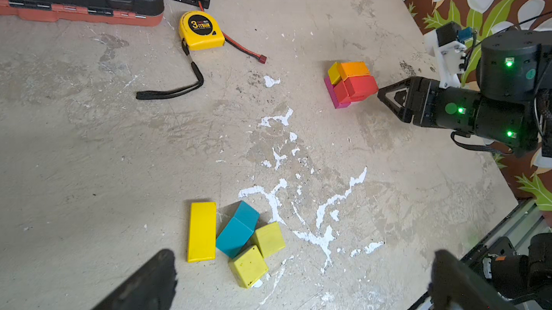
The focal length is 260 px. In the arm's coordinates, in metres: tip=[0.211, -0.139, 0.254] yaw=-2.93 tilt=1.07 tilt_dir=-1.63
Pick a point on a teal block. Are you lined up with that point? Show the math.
Teal block: pixel (234, 236)
Going straight down, the gripper lands at: (201, 280)
Error right in the image ≈ 0.026 m
Error up in the image ≈ 0.041 m
Image right, in the arm's axes = (cos(yaw), sin(yaw)) = (cos(-2.93), sin(-2.93)) = (-0.978, -0.210)
Image up, in the arm's axes = (-sin(yaw), cos(yaw)) = (0.210, -0.978)
Move = error right × image right + error up × image up = 0.026 × (-0.978, -0.210) + 0.041 × (0.210, -0.978) = (-0.017, -0.046) m
Goal = tip + move = (0.211, -0.139) + (-0.017, -0.046) = (0.194, -0.185) m
Distance to move = √((-0.017)² + (-0.046)²) = 0.049 m
Lined up (within 0.02 m)? 0.049 ≥ 0.02, so no
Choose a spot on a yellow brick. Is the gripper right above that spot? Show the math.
Yellow brick: pixel (201, 251)
Going straight down, the gripper lands at: (201, 280)
Error right in the image ≈ -0.007 m
Error up in the image ≈ 0.026 m
Image right, in the arm's axes = (cos(yaw), sin(yaw)) = (cos(-2.93), sin(-2.93)) = (-0.978, -0.210)
Image up, in the arm's axes = (-sin(yaw), cos(yaw)) = (0.210, -0.978)
Move = error right × image right + error up × image up = -0.007 × (-0.978, -0.210) + 0.026 × (0.210, -0.978) = (0.012, -0.024) m
Goal = tip + move = (0.211, -0.139) + (0.012, -0.024) = (0.223, -0.163) m
Distance to move = √(0.012² + (-0.024)²) = 0.027 m
Lined up (within 0.02 m)? 0.027 ≥ 0.02, so no
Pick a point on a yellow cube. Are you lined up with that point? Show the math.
Yellow cube: pixel (249, 267)
Going straight down, the gripper lands at: (201, 280)
Error right in the image ≈ 0.044 m
Error up in the image ≈ 0.012 m
Image right, in the arm's axes = (cos(yaw), sin(yaw)) = (cos(-2.93), sin(-2.93)) = (-0.978, -0.210)
Image up, in the arm's axes = (-sin(yaw), cos(yaw)) = (0.210, -0.978)
Move = error right × image right + error up × image up = 0.044 × (-0.978, -0.210) + 0.012 × (0.210, -0.978) = (-0.041, -0.021) m
Goal = tip + move = (0.211, -0.139) + (-0.041, -0.021) = (0.170, -0.160) m
Distance to move = √((-0.041)² + (-0.021)²) = 0.046 m
Lined up (within 0.02 m)? 0.046 ≥ 0.02, so no
